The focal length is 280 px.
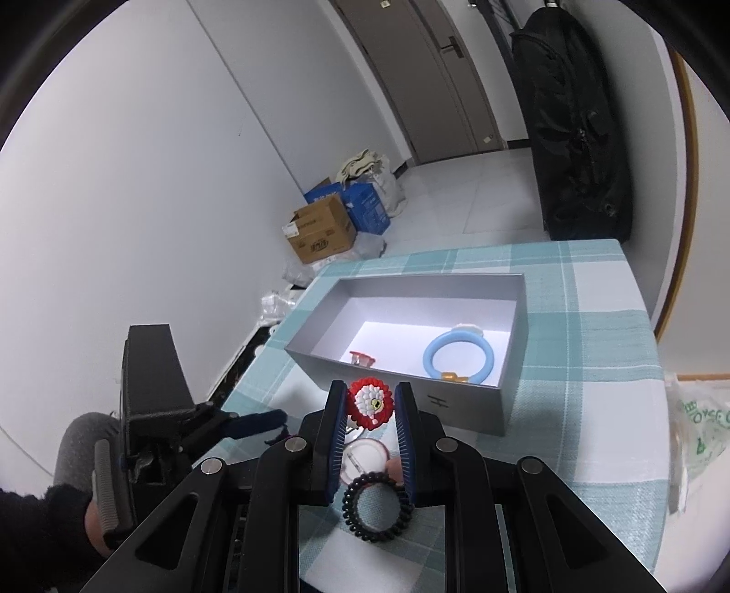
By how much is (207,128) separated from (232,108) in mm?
187

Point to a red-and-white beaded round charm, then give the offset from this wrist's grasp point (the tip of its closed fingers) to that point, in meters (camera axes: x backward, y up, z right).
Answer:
(371, 405), offset (0.020, 0.001, -0.001)

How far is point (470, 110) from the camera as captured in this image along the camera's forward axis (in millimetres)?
1757

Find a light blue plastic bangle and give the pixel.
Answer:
[459, 356]

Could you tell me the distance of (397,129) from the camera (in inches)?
83.77

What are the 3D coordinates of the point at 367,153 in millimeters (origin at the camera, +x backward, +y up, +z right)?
(-1341, 878, -21)

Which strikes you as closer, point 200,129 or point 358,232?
point 200,129

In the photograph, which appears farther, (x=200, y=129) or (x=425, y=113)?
(x=425, y=113)

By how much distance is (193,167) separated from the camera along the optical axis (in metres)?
0.856

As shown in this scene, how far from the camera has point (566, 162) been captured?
0.981 ft

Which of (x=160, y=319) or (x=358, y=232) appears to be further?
(x=358, y=232)

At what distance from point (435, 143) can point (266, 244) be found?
1.859m

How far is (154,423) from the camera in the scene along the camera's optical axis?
80 millimetres

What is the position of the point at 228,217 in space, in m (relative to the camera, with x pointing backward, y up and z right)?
(-1.030, 0.420, -0.608)

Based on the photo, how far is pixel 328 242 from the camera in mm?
1204

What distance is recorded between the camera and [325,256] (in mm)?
1247

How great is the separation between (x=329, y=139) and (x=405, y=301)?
1696 millimetres

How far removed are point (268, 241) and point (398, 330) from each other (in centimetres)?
111.0

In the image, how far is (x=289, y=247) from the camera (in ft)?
4.286
